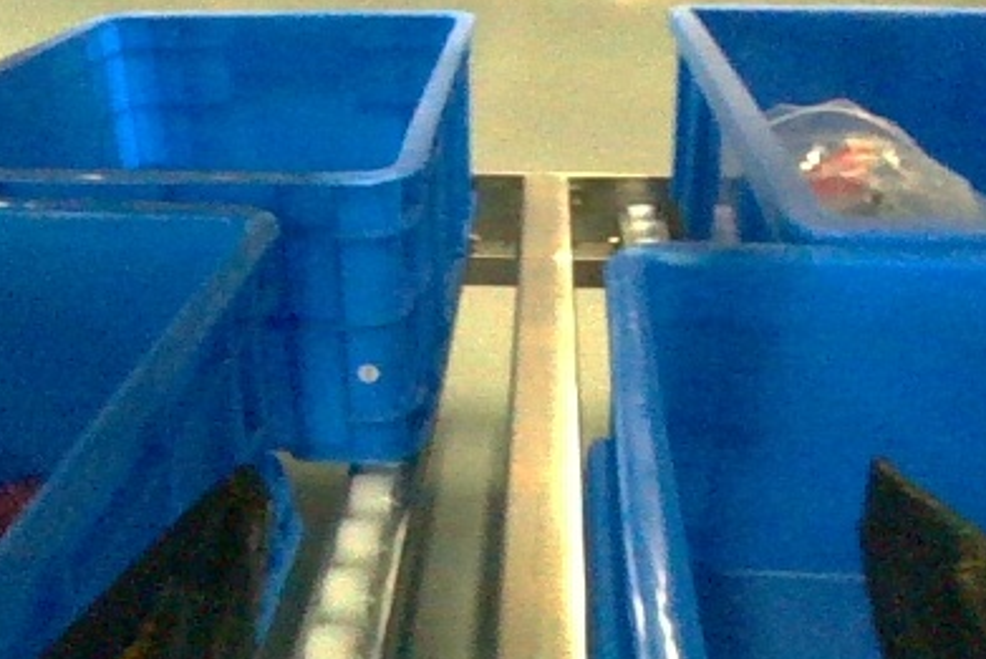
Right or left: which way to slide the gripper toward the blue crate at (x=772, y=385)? Right.
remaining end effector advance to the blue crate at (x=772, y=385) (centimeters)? ~26.5 centimetres.
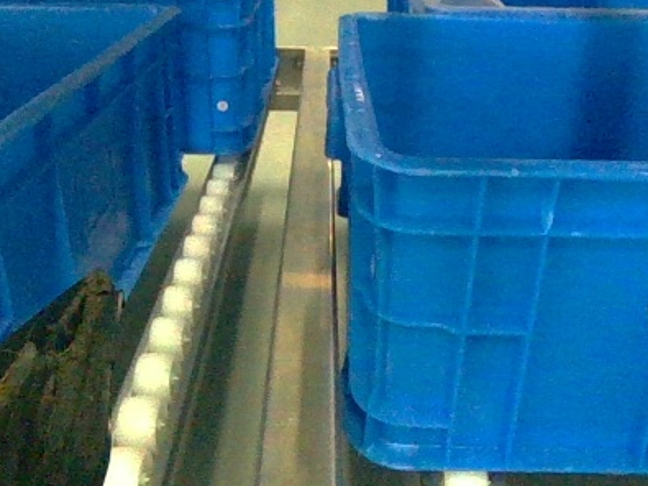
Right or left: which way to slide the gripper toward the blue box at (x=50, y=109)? Left.
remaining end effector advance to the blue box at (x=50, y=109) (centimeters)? ~22.0 centimetres.
